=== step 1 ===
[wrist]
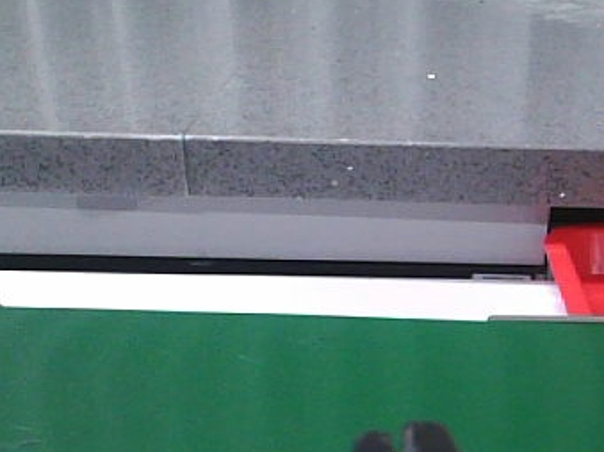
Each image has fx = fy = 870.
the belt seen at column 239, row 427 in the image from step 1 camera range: 0.311 m
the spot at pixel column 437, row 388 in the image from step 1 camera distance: 0.324 m
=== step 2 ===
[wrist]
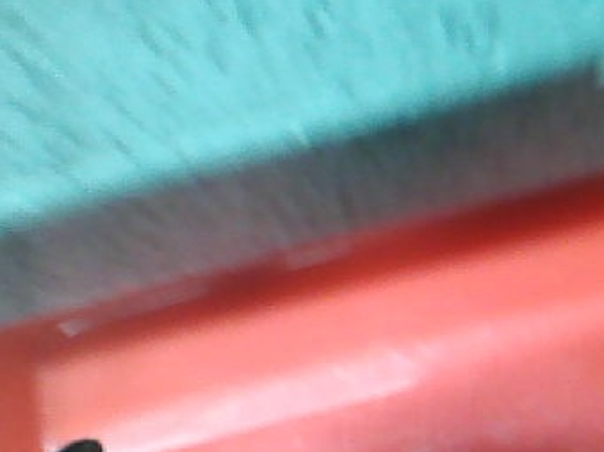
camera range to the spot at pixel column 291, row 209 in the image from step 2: 0.159 m
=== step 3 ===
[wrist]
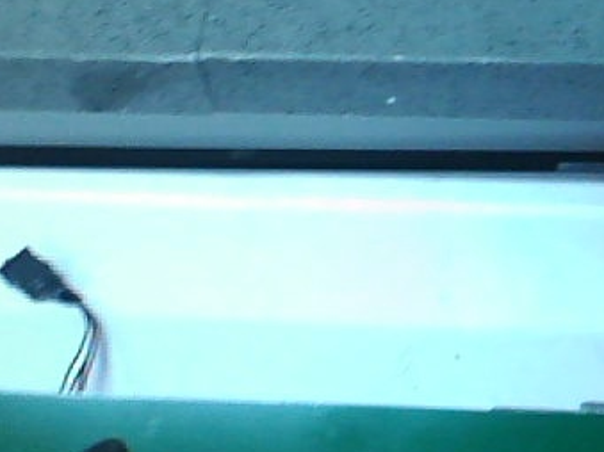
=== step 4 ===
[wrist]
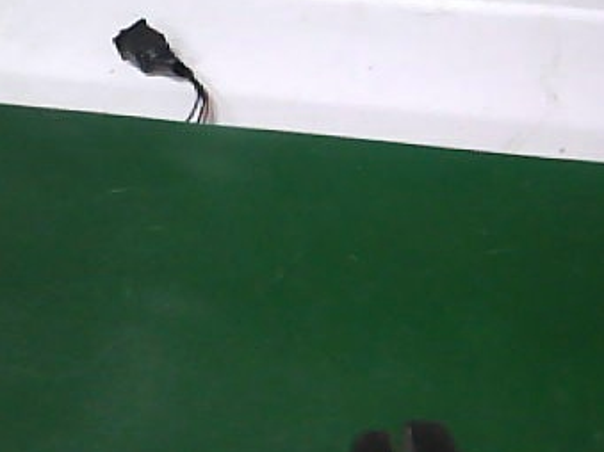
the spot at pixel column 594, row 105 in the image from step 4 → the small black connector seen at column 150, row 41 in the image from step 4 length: 0.230 m
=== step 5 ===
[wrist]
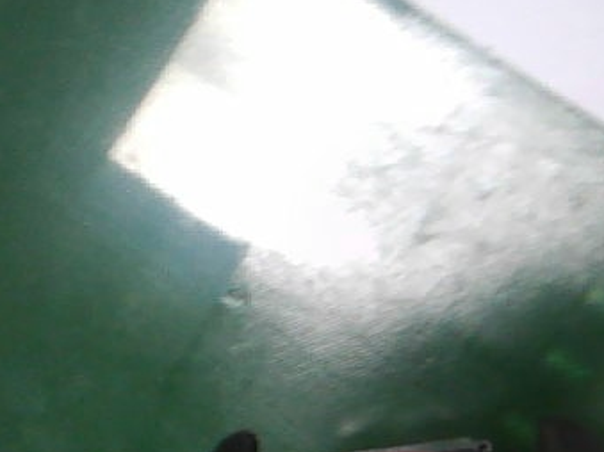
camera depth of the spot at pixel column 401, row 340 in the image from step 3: 0.420 m
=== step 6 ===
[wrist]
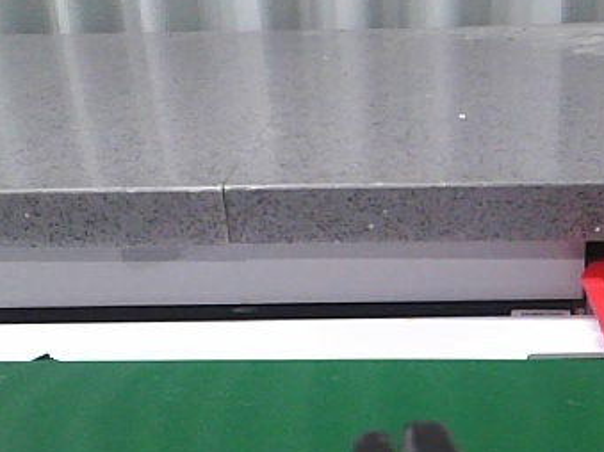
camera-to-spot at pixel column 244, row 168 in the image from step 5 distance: 0.181 m
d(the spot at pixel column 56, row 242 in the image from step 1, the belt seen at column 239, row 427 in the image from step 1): 0.314 m
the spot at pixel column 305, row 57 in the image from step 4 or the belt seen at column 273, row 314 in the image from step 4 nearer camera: the belt seen at column 273, row 314 in the image from step 4
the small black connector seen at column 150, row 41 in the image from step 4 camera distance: 0.472 m
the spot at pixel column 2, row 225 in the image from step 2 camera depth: 0.145 m
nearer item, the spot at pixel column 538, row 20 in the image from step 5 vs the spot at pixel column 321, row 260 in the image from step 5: the spot at pixel column 321, row 260 in the image from step 5
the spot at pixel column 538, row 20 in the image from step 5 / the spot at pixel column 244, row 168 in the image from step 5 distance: 0.108 m
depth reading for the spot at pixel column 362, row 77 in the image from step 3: 0.416 m
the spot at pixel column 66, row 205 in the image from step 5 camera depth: 0.188 m
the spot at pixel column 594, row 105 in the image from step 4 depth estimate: 0.419 m
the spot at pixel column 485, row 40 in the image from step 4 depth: 0.454 m
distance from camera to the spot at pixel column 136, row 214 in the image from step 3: 0.494 m
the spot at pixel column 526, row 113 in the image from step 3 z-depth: 0.417 m
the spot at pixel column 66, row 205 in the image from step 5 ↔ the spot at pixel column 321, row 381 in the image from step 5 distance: 0.064 m
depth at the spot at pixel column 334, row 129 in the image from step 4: 0.435 m
